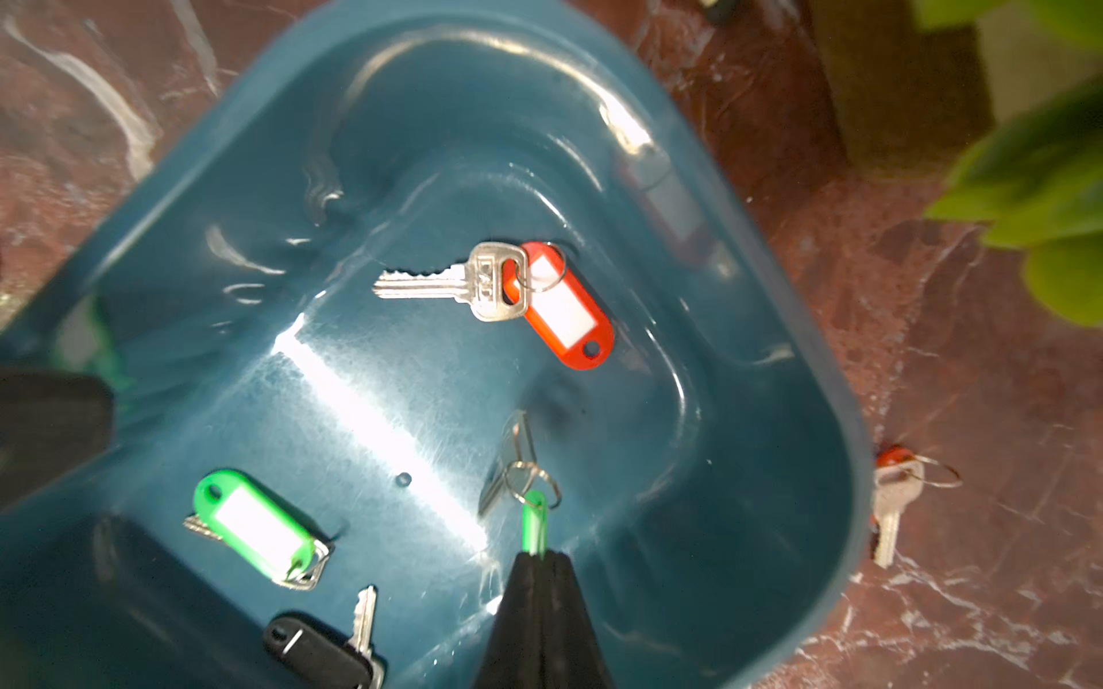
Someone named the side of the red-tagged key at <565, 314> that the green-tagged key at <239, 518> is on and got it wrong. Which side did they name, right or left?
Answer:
Right
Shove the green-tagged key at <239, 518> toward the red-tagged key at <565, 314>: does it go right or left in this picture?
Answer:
Right
